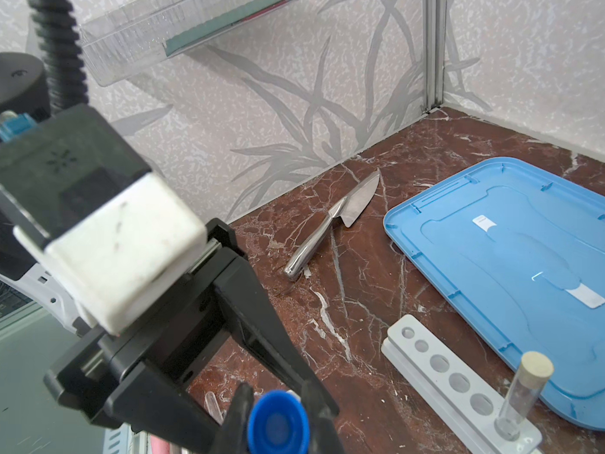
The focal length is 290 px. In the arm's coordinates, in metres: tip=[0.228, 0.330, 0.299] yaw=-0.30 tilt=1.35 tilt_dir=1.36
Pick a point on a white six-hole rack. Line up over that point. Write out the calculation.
White six-hole rack: at (457, 385)
Spot straight below the gripper: below the picture
Gap right in the picture ≈ 0.107 m
Gap up in the picture ≈ 0.083 m
Picture right, in the arm's axes = (cos(yaw), sin(yaw)) = (cos(-0.30), sin(-0.30)) = (0.955, -0.296)
Picture up, in the arm's axes = (-sin(yaw), cos(yaw)) = (0.296, 0.955)
Move = gap right × picture right + gap up × picture up = 0.107 × (0.955, -0.296) + 0.083 × (0.296, 0.955) = (0.127, 0.048) m
New position = tip + move = (0.228, 0.330) + (0.127, 0.048) = (0.355, 0.378) m
Length of the move = √(0.127² + 0.048²) = 0.136 m
Lined up before the move (within 0.02 m)? 0.136 ≥ 0.02, so no
